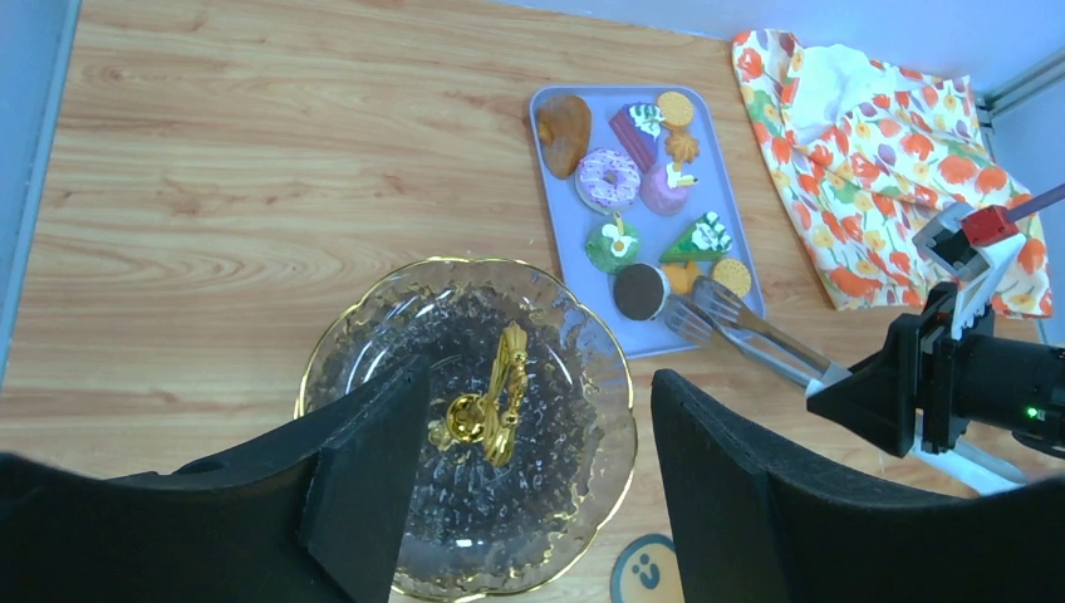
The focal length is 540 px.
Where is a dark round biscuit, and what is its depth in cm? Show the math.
Position in the image: (638, 290)
Endpoints: (641, 264), (641, 320)
Apparent size = 320 - 264 = 56 px
Actual size ≈ 5.8 cm
Distance = focal length · actual size / apparent size = 540 · 5.8 / 56 = 55.9 cm
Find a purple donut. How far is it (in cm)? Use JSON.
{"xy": [608, 179], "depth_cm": 57.4}
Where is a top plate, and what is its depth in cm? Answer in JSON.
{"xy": [465, 503], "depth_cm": 24.9}
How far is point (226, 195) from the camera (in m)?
0.49
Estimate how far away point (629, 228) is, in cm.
54.9
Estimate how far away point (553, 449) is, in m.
0.26
